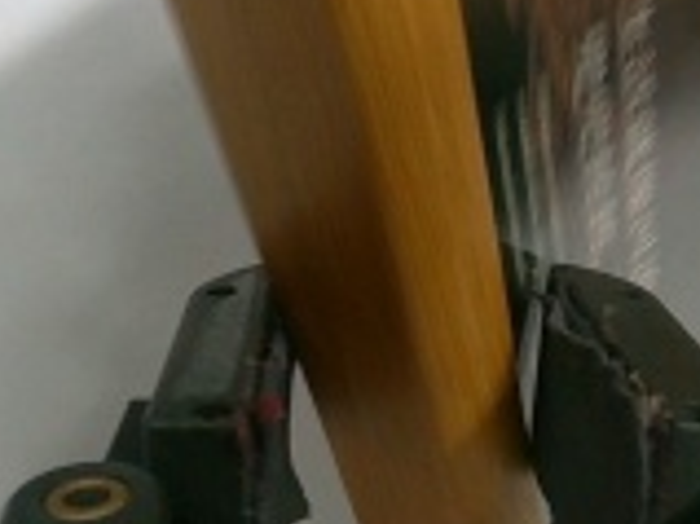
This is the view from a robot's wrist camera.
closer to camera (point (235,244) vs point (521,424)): point (521,424)
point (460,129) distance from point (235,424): 1 inch
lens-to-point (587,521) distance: 3 inches
